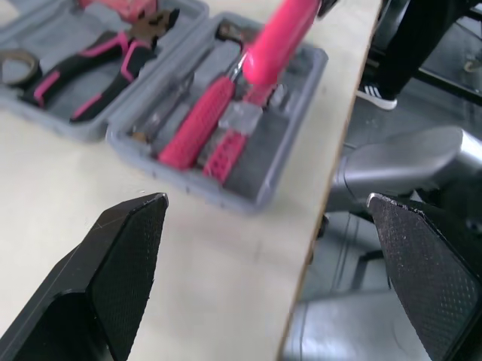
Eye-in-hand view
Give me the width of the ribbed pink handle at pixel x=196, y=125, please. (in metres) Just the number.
0.023

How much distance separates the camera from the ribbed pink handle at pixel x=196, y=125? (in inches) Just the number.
8.6

